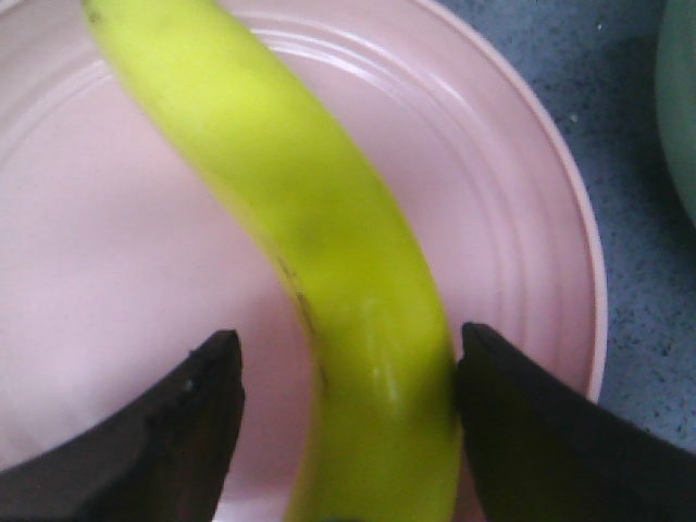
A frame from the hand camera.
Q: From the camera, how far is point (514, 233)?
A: 6.5 in
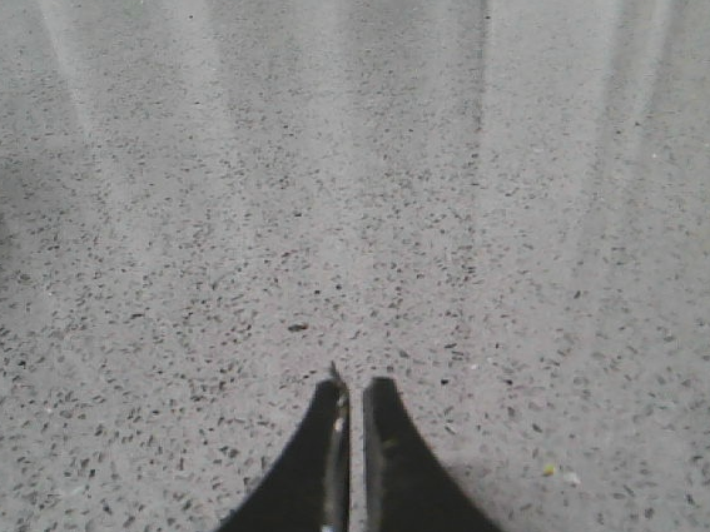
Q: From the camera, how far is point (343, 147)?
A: 11.5 in
